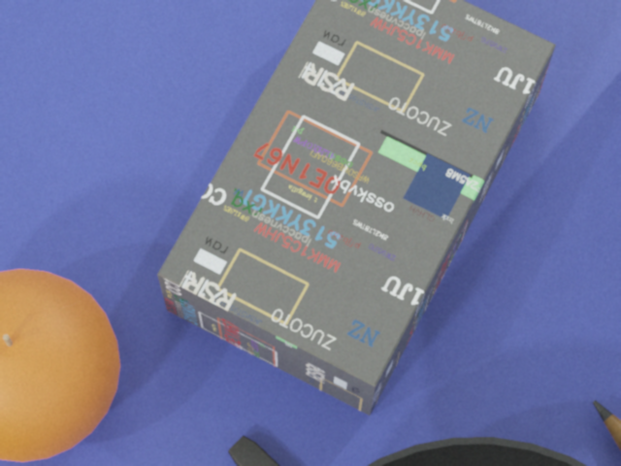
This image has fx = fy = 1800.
Along the viewing direction, how far away is the spot at pixel column 545, row 32? Give it in cm. Tell me briefly. Looks like 85.0 cm.
The spot at pixel column 36, row 403 is how far from the box near column 354, row 186? Give it in cm. Answer in a sentence. I get 16.1 cm.
Tell me the distance between the camera and the box near column 354, row 186. Give it in cm. Tell me briefly. Depth: 76.3 cm.
